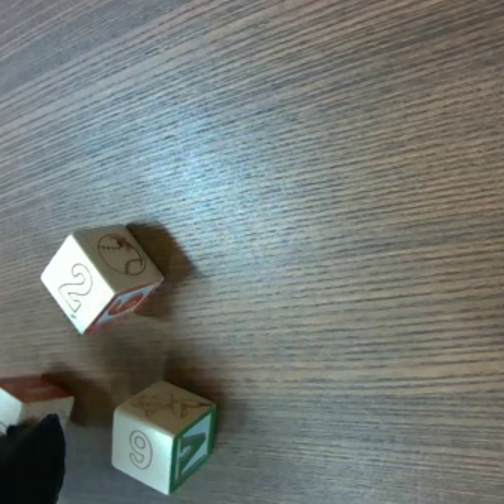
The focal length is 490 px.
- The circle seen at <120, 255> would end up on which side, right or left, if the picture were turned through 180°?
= right
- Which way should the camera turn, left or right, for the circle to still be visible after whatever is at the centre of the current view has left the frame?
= left
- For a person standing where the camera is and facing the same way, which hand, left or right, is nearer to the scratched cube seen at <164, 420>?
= left
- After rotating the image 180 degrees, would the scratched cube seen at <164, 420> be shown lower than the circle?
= no
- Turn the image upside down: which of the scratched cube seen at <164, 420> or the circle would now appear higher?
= the scratched cube
